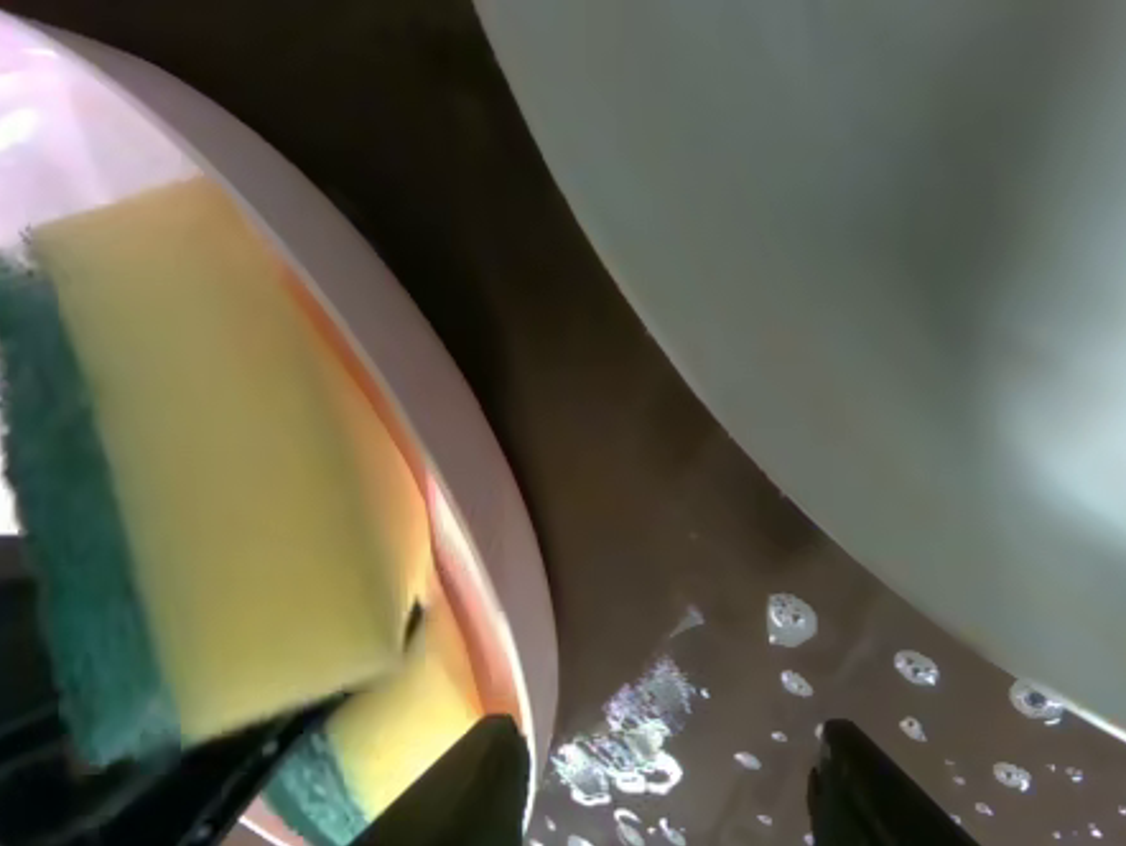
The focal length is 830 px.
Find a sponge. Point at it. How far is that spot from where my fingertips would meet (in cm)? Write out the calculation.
Where the fingertips would meet: pixel (660, 759), depth ≈ 9.5 cm
Sponge: pixel (207, 531), depth ≈ 9.2 cm
Ahead = object depth - fingertip depth = 9.2 - 9.5 = -0.3 cm
Right of the fingertips ≈ -5.1 cm
Down from the fingertips ≈ -2.6 cm
Distance = sqrt(ahead^2 + right^2 + down^2) = sqrt((-0.3)^2 + (-5.1)^2 + (-2.6)^2) = 5.7 cm
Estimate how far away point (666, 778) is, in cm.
15.2
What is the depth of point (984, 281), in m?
0.084
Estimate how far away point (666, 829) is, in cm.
16.0
